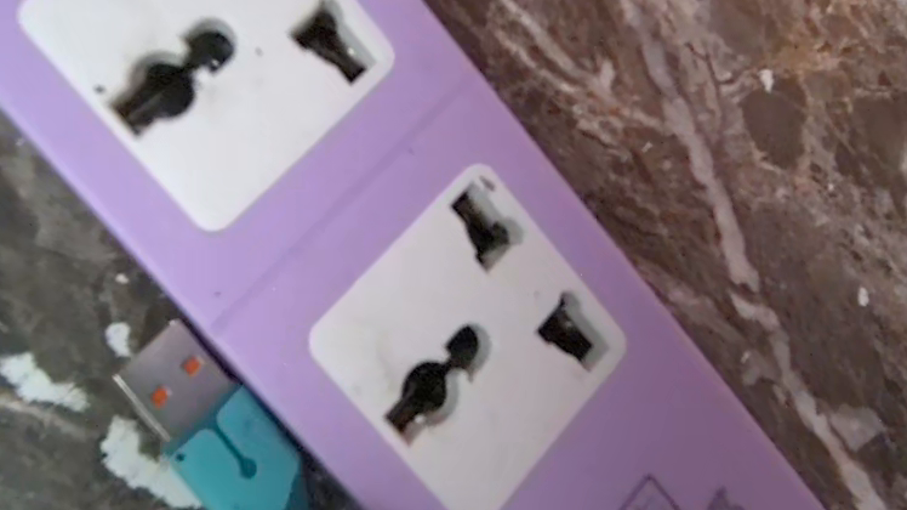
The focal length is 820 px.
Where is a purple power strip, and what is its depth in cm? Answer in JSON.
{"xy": [663, 494], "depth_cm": 11.6}
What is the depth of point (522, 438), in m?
0.110
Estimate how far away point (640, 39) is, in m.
0.157
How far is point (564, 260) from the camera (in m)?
0.114
